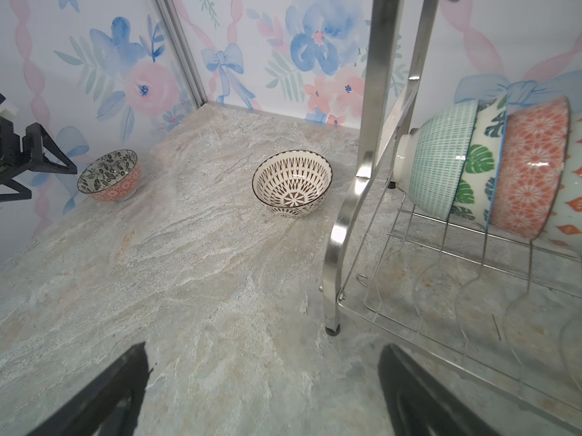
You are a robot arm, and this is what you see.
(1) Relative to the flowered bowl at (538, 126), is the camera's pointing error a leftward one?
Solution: yes
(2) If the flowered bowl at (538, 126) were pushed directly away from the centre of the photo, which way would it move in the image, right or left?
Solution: right
